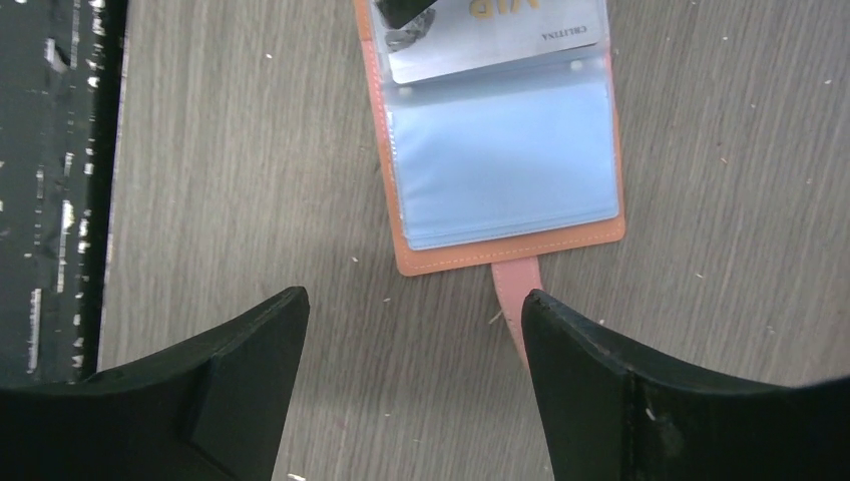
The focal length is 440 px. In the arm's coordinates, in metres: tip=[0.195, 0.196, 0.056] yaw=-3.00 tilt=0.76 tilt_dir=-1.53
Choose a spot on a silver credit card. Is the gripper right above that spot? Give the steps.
Silver credit card: pixel (501, 40)
Going straight down, the gripper lands at: (403, 275)
Gap right in the image ~ 0.039 m
Gap up in the image ~ 0.096 m
Image right, in the arm's axes = (cos(yaw), sin(yaw)) = (cos(-3.00), sin(-3.00)) = (-0.990, -0.141)
Image up, in the arm's axes = (-sin(yaw), cos(yaw)) = (0.141, -0.990)
Move = gap right * image right + gap up * image up = 0.039 * (-0.990, -0.141) + 0.096 * (0.141, -0.990) = (-0.025, -0.101) m
Goal = tip + move = (0.195, 0.196) + (-0.025, -0.101) = (0.170, 0.095) m
Distance to move = sqrt((-0.025)**2 + (-0.101)**2) = 0.104 m
Lined up (within 0.02 m)? 0.104 >= 0.02, so no
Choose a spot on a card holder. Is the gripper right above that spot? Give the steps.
Card holder: pixel (501, 170)
Going straight down, the gripper lands at: (403, 275)
Gap right in the image ~ 0.042 m
Gap up in the image ~ 0.045 m
Image right, in the arm's axes = (cos(yaw), sin(yaw)) = (cos(-3.00), sin(-3.00)) = (-0.990, -0.141)
Image up, in the arm's axes = (-sin(yaw), cos(yaw)) = (0.141, -0.990)
Move = gap right * image right + gap up * image up = 0.042 * (-0.990, -0.141) + 0.045 * (0.141, -0.990) = (-0.035, -0.050) m
Goal = tip + move = (0.195, 0.196) + (-0.035, -0.050) = (0.160, 0.146) m
Distance to move = sqrt((-0.035)**2 + (-0.050)**2) = 0.061 m
Lined up (within 0.02 m)? 0.061 >= 0.02, so no
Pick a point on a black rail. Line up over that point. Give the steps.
Black rail: pixel (50, 180)
Going straight down, the gripper lands at: (403, 275)
Gap right in the image ~ -0.149 m
Gap up in the image ~ 0.040 m
Image right, in the arm's axes = (cos(yaw), sin(yaw)) = (cos(-3.00), sin(-3.00)) = (-0.990, -0.141)
Image up, in the arm's axes = (-sin(yaw), cos(yaw)) = (0.141, -0.990)
Move = gap right * image right + gap up * image up = -0.149 * (-0.990, -0.141) + 0.040 * (0.141, -0.990) = (0.153, -0.019) m
Goal = tip + move = (0.195, 0.196) + (0.153, -0.019) = (0.348, 0.177) m
Distance to move = sqrt(0.153**2 + (-0.019)**2) = 0.154 m
Already lined up (within 0.02 m)? 0.154 >= 0.02, so no
